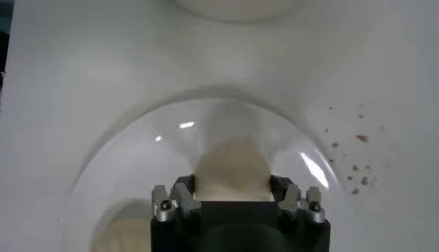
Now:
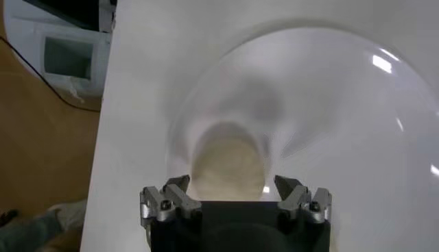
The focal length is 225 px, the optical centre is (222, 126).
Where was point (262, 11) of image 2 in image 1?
[150, 88]
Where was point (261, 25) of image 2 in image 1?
[151, 100]
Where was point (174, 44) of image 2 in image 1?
[66, 127]
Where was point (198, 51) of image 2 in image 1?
[91, 131]
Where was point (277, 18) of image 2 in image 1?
[165, 92]
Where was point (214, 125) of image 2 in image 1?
[111, 205]
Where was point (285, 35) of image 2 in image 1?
[167, 111]
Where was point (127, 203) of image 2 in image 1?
out of view
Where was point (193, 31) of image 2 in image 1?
[85, 113]
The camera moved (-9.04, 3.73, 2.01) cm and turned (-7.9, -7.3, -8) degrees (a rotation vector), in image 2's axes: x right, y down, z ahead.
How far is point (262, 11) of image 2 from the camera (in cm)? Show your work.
Match in image 1: (150, 88)
Lens distortion: small
Without the rotation = (150, 88) rotated by (7.9, 7.3, 8) degrees = (187, 49)
Parallax in x = 187 - 262 = -75 px
Pixels from centre = 187 - 222 = -35 px
Depth = (focal length * move right - pixels from centre * move ahead) / parallax = (225 * (-9.04) - (-35) * 2.01) / (-75) = (-2034 - (-70.35)) / (-75) = -1963.65 / (-75) = 26.2 cm
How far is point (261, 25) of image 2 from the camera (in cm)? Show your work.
Match in image 1: (151, 100)
Lens distortion: small
Without the rotation = (151, 100) rotated by (7.9, 7.3, 8) degrees = (186, 61)
Parallax in x = 186 - 261 = -75 px
Pixels from centre = 186 - 222 = -36 px
Depth = (focal length * move right - pixels from centre * move ahead) / parallax = (225 * (-9.04) - (-36) * 2.01) / (-75) = (-2034 - (-72.36)) / (-75) = -1961.64 / (-75) = 26.2 cm
